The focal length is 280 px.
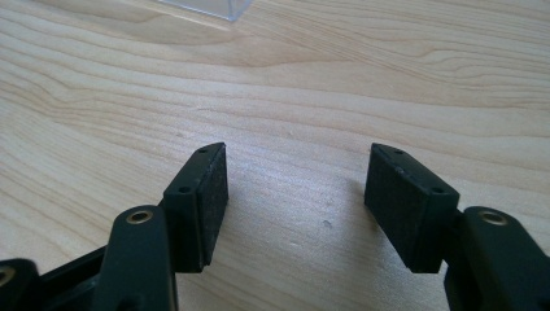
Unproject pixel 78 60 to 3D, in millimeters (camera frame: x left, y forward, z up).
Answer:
(102, 145, 49)

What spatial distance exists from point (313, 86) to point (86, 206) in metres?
0.11

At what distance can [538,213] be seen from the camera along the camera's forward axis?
0.350 feet

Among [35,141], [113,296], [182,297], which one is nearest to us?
[113,296]

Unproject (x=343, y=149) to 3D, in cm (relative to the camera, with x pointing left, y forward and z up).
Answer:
(-2.9, 12.0, 0.2)

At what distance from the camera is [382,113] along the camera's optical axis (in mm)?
130

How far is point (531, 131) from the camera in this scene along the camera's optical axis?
0.412 ft

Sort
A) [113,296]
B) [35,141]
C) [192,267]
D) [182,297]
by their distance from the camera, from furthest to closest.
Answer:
[35,141], [182,297], [192,267], [113,296]

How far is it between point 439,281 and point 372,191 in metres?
0.04

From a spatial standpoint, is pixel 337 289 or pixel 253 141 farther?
pixel 253 141

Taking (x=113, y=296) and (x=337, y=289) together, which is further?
(x=337, y=289)

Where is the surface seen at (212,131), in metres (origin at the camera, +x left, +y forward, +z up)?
(0.027, 0.124, 0.010)

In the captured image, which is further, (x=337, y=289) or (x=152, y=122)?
(x=152, y=122)

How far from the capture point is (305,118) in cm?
12.8

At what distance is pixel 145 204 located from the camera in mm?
108

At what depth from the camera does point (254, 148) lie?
0.393 ft

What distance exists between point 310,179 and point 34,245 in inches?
4.08

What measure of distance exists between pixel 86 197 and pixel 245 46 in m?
0.10

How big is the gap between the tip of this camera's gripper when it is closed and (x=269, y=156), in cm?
1.4

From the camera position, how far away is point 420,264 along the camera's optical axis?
71 millimetres

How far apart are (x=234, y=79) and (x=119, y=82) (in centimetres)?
5.6

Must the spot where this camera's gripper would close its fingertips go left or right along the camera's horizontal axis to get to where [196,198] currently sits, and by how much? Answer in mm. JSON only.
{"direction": "left", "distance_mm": 27}

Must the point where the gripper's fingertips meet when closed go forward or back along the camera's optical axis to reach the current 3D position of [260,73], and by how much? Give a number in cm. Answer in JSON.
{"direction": "forward", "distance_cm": 2.9}

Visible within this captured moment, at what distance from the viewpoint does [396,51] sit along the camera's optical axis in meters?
0.15

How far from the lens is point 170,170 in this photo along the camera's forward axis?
0.376 feet

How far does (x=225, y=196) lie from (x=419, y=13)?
15.8 centimetres

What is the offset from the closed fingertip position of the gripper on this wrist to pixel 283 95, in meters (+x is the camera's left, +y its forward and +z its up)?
(0.005, 0.022, 0.035)
